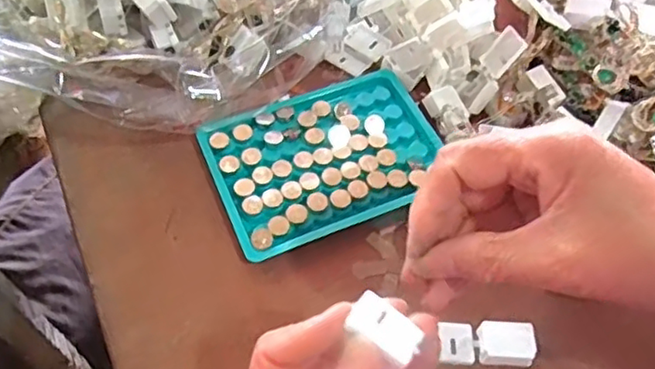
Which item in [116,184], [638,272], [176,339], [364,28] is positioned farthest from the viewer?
[364,28]

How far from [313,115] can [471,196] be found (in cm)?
14.6

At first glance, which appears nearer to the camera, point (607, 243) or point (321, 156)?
point (607, 243)

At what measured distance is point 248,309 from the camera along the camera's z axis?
315 millimetres

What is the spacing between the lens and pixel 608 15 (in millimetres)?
369

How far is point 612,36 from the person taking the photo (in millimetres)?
366

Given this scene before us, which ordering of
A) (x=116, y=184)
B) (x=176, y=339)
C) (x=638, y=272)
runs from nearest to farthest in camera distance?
1. (x=638, y=272)
2. (x=176, y=339)
3. (x=116, y=184)

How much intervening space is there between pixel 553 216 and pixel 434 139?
0.148 metres

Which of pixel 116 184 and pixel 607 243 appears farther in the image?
pixel 116 184

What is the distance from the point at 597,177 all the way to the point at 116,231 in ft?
0.800

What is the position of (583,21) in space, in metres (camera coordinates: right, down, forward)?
(0.155, -0.099, 0.379)

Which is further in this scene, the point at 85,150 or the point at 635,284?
the point at 85,150

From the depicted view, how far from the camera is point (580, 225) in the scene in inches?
8.91

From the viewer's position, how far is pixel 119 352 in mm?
304

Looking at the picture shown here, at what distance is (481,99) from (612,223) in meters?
0.170

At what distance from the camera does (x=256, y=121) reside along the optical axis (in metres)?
0.373

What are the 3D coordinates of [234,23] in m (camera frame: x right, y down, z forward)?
(-0.057, -0.098, 0.377)

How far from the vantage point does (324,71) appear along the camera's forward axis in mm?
409

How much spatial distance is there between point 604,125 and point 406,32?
131 mm

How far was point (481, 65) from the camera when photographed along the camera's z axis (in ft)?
1.244

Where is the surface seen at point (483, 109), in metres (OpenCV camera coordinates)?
(0.097, -0.047, 0.389)

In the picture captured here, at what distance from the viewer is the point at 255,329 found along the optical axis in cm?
30.9

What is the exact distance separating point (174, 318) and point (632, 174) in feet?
0.716
